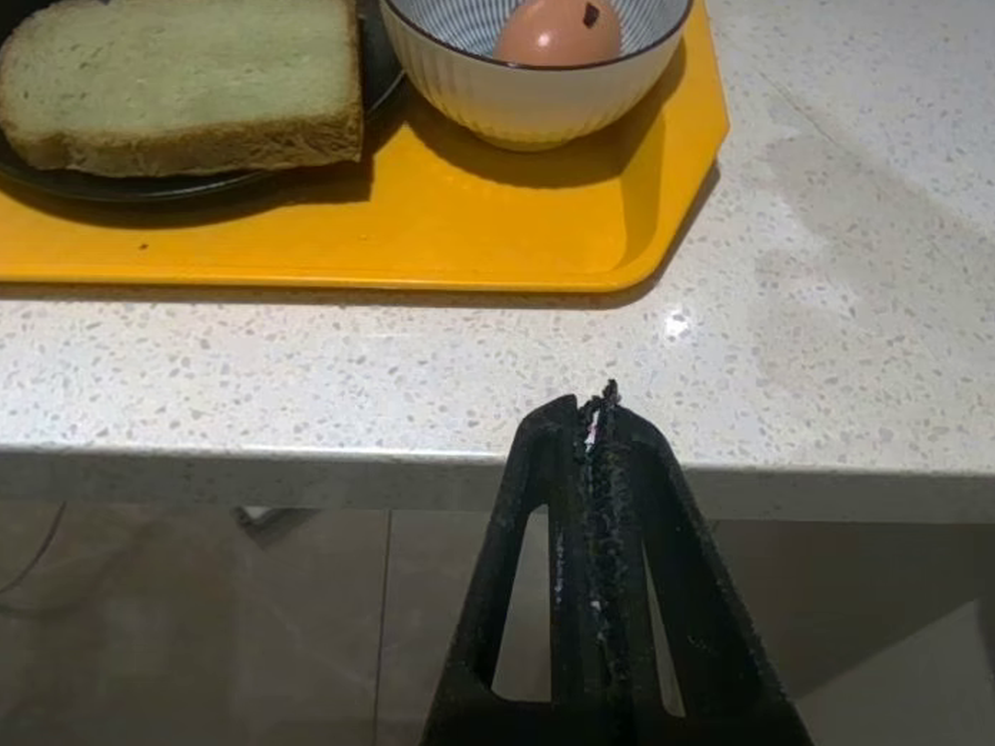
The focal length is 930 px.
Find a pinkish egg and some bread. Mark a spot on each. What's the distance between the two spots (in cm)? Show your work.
Pinkish egg: pixel (560, 29), depth ≈ 34.2 cm
Bread: pixel (186, 73), depth ≈ 34.2 cm
Gap in the image plane ≈ 13.9 cm
Depth gap = 34.2 - 34.2 = 0.0 cm
Total distance = sqrt(gap in the image plane^2 + depth gap^2) = sqrt(13.9^2 + 0.0^2) = 13.9 cm
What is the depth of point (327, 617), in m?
1.162
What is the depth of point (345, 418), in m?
0.311
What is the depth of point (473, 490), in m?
0.321
